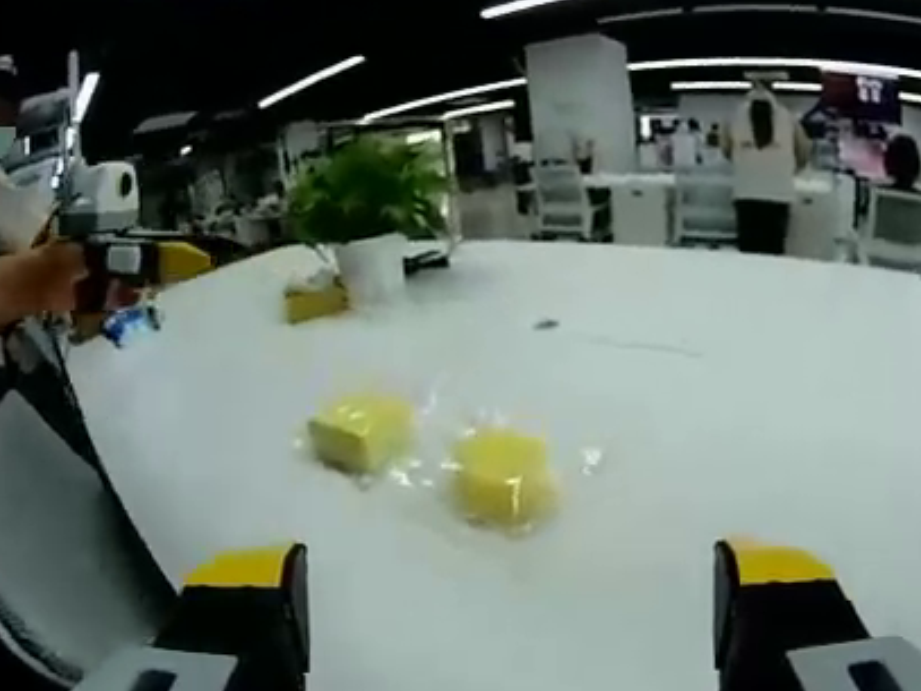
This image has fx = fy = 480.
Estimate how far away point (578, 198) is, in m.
3.345
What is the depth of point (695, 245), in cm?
307.2
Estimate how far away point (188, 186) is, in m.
4.784
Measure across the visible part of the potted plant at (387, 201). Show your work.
Real size: about 27.6 cm
Edges: (334, 248), (436, 160)
Size in pixels = sqrt((436 - 334)^2 + (248 - 160)^2) = 135 px
